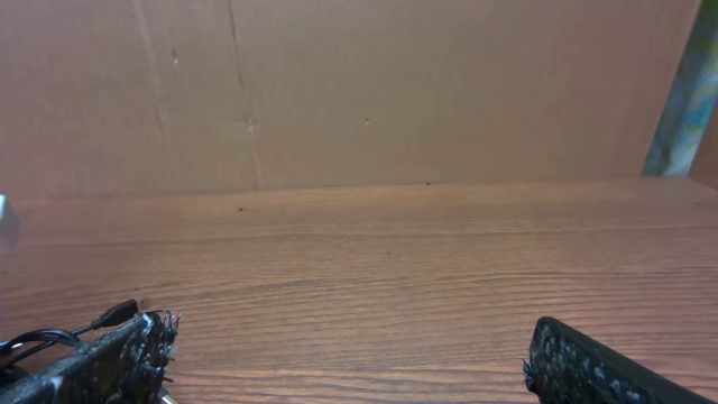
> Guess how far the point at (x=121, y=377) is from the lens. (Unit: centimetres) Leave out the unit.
7.4
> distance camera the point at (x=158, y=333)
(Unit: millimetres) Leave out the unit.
87
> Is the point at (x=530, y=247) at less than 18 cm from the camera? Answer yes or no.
No.
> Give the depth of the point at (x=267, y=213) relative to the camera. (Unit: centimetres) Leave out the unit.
55.7
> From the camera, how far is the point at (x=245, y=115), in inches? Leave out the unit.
23.3
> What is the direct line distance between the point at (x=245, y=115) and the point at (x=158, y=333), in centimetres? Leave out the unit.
55.0
